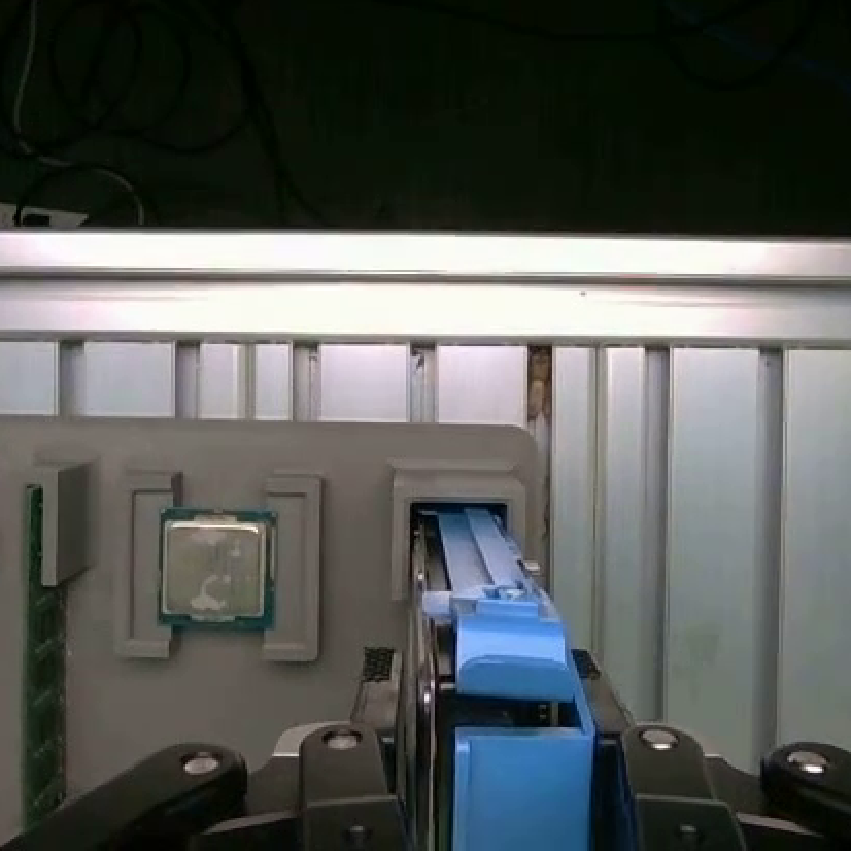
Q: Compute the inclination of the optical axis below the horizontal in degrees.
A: approximately 85°
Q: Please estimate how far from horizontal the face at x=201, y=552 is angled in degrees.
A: approximately 1°
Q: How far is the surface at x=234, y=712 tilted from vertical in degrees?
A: approximately 89°
